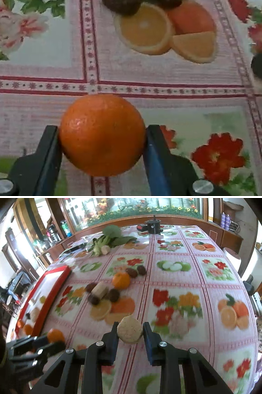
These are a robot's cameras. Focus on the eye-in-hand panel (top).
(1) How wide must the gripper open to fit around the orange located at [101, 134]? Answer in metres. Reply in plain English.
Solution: To fit around the orange located at [101, 134], the fingers should spread 0.03 metres.
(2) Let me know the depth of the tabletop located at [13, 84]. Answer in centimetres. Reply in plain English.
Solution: The distance from the camera to the tabletop located at [13, 84] is 15 centimetres.
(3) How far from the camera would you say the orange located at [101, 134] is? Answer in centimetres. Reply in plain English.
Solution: From the lens, the orange located at [101, 134] is about 10 centimetres away.
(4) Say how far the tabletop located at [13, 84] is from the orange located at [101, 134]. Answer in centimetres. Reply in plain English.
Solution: The segment joining the tabletop located at [13, 84] and the orange located at [101, 134] has a length of 7 centimetres.
